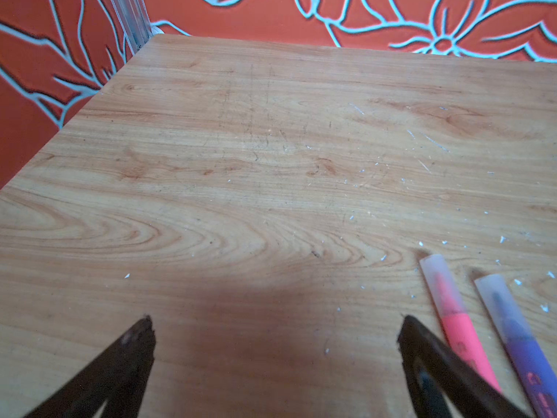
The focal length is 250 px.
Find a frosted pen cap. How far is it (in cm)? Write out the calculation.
Location: (511, 324)
Edge pixels: (490, 315), (516, 303)
Apparent size = √((516 - 490)² + (315 - 303)²) = 29 px
Real size ≈ 1.7 cm
Depth = focal length × real size / apparent size = 250 × 1.7 / 29 = 14.7 cm
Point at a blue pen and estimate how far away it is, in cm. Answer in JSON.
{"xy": [545, 392], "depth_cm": 12.8}
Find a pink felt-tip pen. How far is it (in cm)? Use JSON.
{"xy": [462, 338], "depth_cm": 14.2}
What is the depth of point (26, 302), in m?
0.164
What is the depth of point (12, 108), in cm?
26.7
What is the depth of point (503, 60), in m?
0.362
